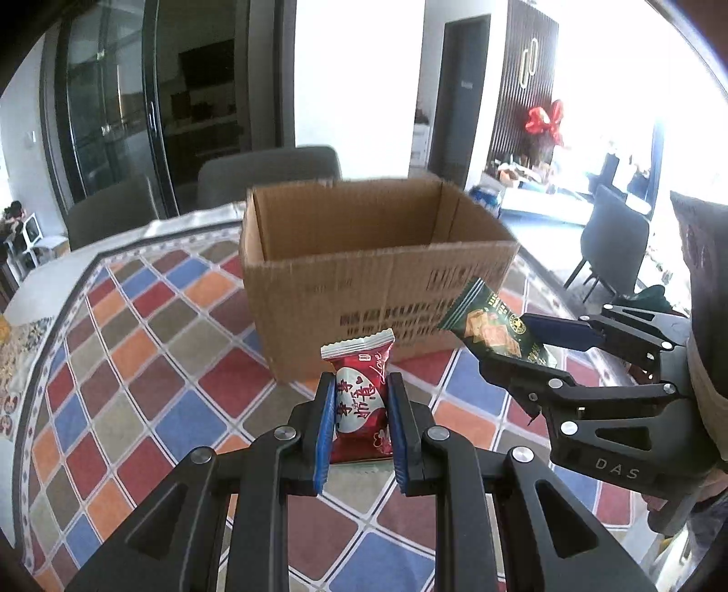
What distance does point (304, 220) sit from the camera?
0.30 metres

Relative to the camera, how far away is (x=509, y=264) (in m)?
0.23

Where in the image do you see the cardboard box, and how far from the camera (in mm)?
(364, 273), 192 mm

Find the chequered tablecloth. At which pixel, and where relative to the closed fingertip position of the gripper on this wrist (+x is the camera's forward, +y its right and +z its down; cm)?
(137, 346), offset (15.5, -30.0, 1.5)

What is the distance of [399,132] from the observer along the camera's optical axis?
3.944 feet

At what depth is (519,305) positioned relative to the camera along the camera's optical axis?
37.7 cm

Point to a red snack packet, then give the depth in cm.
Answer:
[362,399], 10.4 cm

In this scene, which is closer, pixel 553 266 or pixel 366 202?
pixel 366 202

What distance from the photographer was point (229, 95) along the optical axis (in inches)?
83.85

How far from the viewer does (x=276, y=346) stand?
8.81 inches

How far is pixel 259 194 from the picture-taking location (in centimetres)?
26.4

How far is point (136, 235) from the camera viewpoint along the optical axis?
0.50m

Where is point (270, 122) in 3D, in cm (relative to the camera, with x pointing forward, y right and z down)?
(116.5, -46.5, -97.2)

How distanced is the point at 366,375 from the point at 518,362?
7.7 centimetres

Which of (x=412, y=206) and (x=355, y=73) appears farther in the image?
(x=355, y=73)

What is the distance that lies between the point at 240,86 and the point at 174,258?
1.27 metres

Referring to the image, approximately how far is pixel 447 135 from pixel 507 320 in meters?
3.62

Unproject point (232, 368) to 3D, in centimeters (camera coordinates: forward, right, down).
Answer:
(28.2, -14.1, 6.5)

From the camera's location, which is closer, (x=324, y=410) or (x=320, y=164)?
(x=324, y=410)

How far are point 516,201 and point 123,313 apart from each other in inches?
101.50
